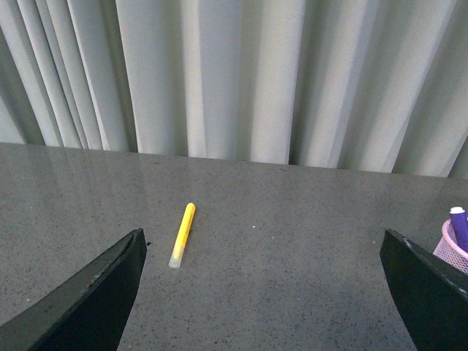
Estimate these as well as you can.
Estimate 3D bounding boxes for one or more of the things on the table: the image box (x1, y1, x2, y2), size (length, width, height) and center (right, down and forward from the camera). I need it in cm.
yellow marker: [169, 203, 196, 268], [12.7, 1.6, 1.5], [-7.7, 8.9, 45.0] cm

